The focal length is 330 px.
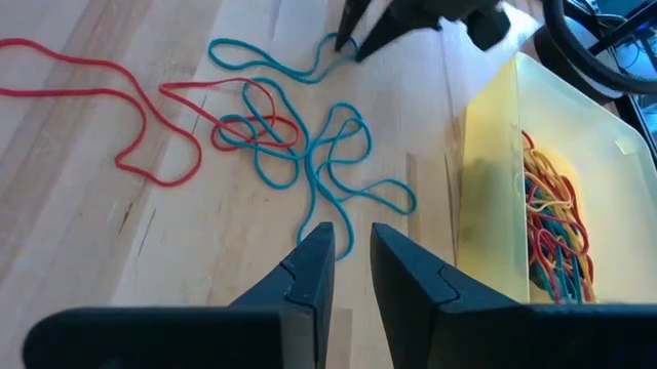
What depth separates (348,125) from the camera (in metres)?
0.273

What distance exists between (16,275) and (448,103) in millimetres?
350

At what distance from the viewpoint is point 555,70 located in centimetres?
46.1

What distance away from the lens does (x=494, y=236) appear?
23.5cm

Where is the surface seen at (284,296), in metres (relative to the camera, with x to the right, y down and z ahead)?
(-0.007, 0.021, 0.060)

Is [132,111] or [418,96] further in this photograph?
[418,96]

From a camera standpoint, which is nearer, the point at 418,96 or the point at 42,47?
the point at 42,47

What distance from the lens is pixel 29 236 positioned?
0.526 ft

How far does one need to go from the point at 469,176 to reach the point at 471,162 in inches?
0.58

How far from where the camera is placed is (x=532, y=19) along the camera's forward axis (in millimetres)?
522

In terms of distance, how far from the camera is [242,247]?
0.200 meters

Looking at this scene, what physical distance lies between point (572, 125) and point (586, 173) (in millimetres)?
68

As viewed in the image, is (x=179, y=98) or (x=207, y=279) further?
(x=179, y=98)

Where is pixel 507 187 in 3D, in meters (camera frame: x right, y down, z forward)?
(0.132, 0.003, 0.243)

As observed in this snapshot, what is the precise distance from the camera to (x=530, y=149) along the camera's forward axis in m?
0.365

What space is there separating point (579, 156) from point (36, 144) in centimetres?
49.4

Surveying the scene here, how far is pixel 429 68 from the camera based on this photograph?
35.3 cm

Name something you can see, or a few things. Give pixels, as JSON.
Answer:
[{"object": "long red band", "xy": [123, 92]}]
